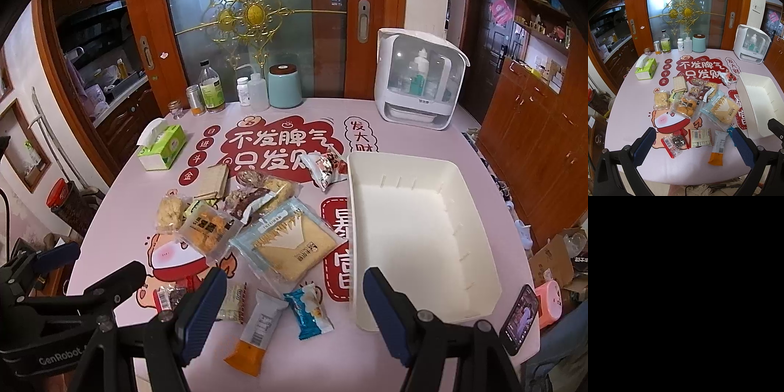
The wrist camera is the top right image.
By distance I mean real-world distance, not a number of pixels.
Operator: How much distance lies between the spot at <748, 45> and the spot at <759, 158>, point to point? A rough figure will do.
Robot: 30 inches or so.
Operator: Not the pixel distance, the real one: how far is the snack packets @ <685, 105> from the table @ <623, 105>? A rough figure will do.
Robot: ~13 inches
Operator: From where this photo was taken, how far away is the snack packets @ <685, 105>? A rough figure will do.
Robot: Its depth is about 14 inches.
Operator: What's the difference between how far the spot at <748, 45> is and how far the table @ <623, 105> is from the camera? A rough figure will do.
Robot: About 3 inches.
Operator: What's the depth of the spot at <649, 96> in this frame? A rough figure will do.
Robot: Roughly 17 inches.
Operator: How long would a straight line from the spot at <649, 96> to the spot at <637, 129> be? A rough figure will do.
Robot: That's roughly 7 inches.
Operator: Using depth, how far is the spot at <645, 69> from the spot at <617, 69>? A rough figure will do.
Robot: That's roughly 47 inches.
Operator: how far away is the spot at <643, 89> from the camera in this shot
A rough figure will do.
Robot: It's 18 inches away.
